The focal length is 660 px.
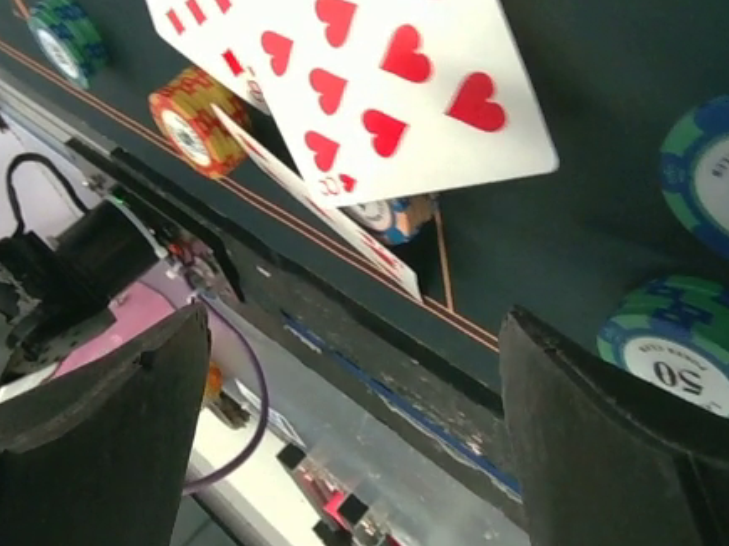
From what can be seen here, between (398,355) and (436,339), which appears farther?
(398,355)

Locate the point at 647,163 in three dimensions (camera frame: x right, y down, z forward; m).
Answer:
(0.057, -0.022, 0.130)

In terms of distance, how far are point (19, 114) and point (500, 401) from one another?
0.53 m

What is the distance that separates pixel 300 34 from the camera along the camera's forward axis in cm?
16.5

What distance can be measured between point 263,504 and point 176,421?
2.34m

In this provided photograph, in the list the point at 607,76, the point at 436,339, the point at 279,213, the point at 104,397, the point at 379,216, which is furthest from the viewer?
the point at 279,213

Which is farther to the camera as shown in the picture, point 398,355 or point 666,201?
point 398,355

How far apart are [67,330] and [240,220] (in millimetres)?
168

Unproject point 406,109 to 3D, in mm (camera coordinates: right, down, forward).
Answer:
(10, -38, 153)

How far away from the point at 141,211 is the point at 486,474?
294mm

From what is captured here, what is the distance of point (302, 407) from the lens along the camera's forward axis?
0.63 metres

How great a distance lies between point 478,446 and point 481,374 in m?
0.10

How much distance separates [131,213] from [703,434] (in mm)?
443

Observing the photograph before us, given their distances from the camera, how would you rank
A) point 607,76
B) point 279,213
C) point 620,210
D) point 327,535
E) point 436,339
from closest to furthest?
point 607,76
point 620,210
point 436,339
point 279,213
point 327,535

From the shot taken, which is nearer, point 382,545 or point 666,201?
point 666,201

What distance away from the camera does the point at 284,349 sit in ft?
1.64

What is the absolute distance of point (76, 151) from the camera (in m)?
0.51

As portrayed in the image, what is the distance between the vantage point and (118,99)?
0.34 m

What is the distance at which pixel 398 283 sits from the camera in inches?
10.21

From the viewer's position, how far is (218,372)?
34.05 inches

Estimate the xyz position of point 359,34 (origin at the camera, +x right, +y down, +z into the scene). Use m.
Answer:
(-0.001, -0.056, 0.151)

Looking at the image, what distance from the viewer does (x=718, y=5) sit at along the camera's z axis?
0.10 meters

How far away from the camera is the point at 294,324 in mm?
427
